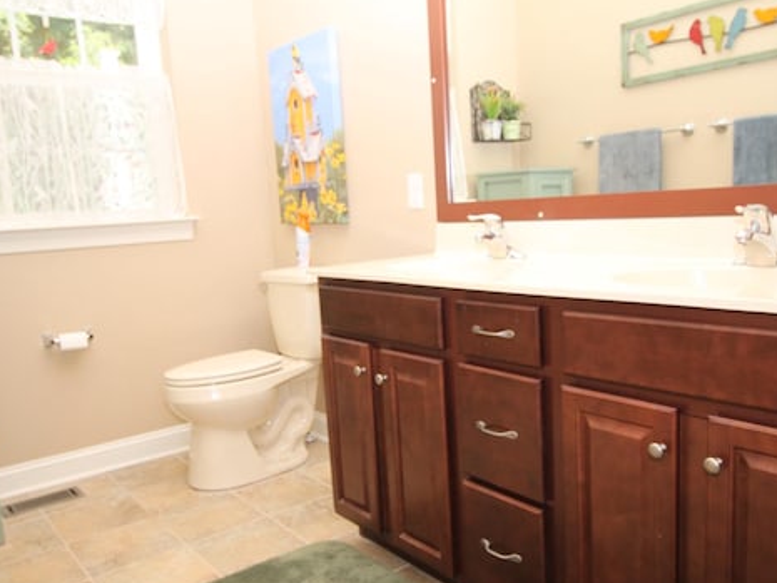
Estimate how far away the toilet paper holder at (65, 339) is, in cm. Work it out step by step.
Opposite edges: (43, 343), (94, 338)
Actual span: about 20.0 cm
Span in the image = sqrt((94 - 43)^2 + (343 - 338)^2) = 51 px
Focal length: about 730 px
Distance = focal length * actual span / span in the image = 730 * 20.0 / 51 = 286.3 cm
